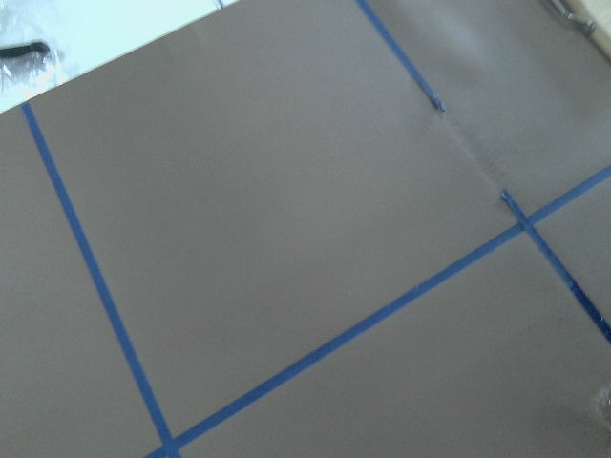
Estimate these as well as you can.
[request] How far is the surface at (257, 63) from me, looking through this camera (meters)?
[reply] Estimated at 0.517 meters.
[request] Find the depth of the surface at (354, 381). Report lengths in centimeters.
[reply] It's roughly 41.3 centimeters from the lens.
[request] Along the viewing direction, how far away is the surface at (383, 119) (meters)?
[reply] Close to 0.496 meters.
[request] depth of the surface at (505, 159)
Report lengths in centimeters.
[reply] Approximately 48.1 centimeters.
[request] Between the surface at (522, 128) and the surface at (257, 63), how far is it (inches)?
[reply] Close to 12.2 inches.
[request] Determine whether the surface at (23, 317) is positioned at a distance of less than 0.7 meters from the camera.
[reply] Yep.
